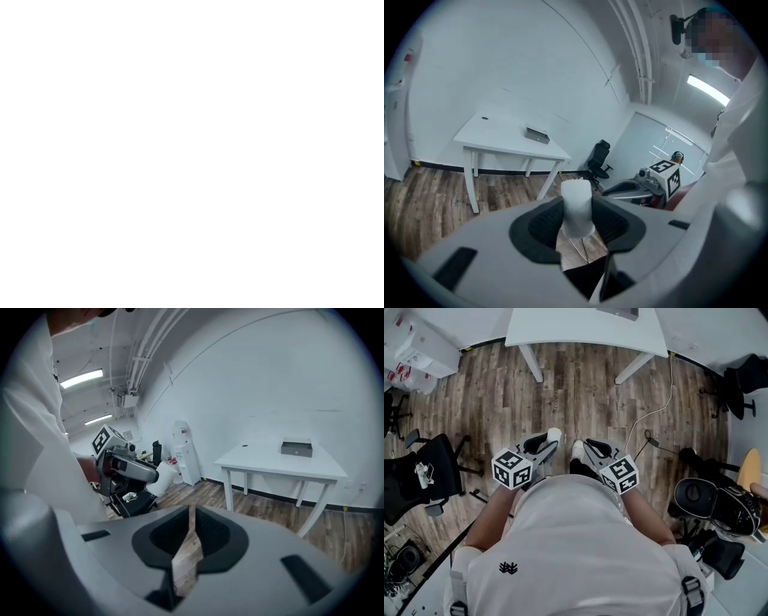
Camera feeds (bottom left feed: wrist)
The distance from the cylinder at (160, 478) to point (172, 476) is 23 mm.
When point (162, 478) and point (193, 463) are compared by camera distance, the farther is point (193, 463).
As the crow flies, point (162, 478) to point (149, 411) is 3110 mm.
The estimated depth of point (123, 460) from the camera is 158 mm.
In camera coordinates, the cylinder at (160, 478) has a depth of 171 mm.
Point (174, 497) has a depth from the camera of 1656 mm.
